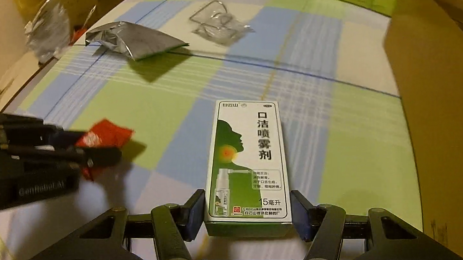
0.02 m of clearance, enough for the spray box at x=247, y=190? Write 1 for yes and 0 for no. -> 0
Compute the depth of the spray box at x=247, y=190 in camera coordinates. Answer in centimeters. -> 13.8 cm.
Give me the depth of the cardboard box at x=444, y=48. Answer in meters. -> 0.147 m.
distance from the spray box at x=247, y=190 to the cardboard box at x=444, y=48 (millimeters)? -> 205 mm.
